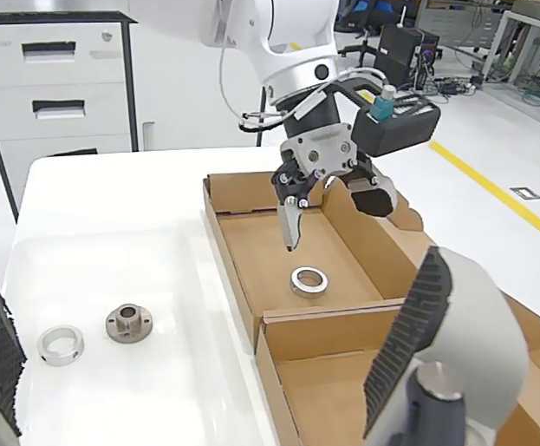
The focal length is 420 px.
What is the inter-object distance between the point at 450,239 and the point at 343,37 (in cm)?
364.9

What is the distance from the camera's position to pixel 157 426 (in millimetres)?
386

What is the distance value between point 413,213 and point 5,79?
98.1 centimetres

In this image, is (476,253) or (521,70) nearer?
(476,253)

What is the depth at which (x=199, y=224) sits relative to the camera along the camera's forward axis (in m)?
0.676

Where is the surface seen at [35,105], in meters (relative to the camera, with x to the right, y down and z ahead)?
(-0.607, -0.303, 1.034)

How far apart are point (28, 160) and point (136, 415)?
93.3 cm

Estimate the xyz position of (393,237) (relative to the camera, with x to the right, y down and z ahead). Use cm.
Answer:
(16.9, 2.1, 61.3)

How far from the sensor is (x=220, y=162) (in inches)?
33.76

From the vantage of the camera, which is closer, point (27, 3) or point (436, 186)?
point (27, 3)

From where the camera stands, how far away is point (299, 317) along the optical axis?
0.446 m

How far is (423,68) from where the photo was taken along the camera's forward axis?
12.297 ft

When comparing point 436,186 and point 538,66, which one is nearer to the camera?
point 436,186

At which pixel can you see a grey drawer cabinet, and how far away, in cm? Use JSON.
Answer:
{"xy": [50, 81], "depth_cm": 100.5}

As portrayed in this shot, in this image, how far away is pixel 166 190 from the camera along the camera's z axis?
75.1cm

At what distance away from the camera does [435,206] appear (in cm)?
225.8

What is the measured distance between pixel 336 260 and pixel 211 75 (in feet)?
2.326

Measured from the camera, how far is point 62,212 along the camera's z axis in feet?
2.165
